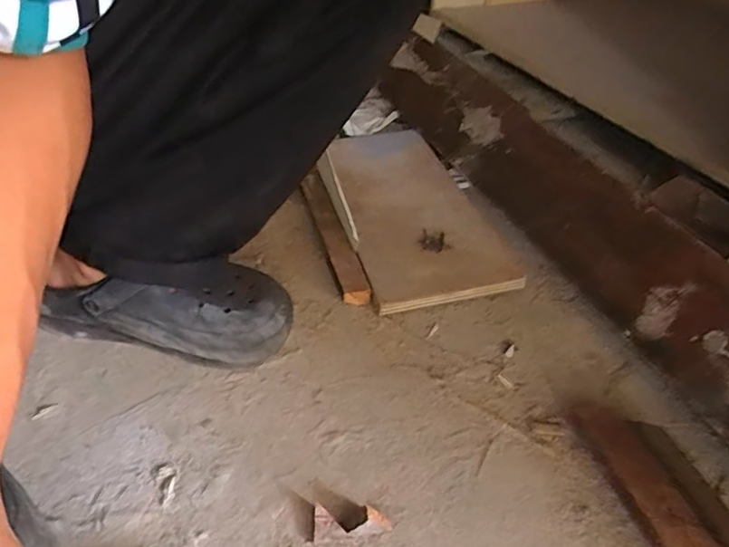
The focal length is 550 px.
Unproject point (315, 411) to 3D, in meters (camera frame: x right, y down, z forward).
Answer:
(-0.045, 0.128, 0.513)

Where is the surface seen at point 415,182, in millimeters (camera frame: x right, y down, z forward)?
(68, -123, 744)

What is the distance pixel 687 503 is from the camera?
1.434 feet

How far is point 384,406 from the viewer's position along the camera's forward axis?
0.517m

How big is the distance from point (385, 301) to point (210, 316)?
0.188 meters

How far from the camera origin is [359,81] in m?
0.417

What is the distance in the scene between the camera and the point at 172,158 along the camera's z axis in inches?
16.97

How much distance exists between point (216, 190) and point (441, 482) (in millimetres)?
309

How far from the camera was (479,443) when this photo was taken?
49.5 cm

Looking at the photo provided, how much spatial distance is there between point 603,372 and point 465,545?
236 mm

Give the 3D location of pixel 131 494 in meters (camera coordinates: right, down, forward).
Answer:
(-0.189, 0.179, 0.449)

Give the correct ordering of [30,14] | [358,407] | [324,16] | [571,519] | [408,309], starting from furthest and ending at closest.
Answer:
[408,309] > [358,407] > [571,519] > [324,16] > [30,14]

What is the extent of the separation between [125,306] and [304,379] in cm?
18.1

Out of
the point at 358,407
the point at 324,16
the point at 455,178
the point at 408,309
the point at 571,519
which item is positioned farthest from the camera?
the point at 455,178

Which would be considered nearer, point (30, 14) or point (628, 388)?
point (30, 14)

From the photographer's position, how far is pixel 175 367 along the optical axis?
21.26 inches

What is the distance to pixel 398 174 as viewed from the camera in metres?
0.761

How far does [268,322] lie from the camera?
0.519 meters

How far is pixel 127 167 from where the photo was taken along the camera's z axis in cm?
43.0

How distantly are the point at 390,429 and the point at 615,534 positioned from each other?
198 millimetres

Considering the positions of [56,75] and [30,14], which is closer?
[30,14]

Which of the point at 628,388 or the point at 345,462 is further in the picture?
the point at 628,388

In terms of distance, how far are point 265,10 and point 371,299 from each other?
1.042 feet
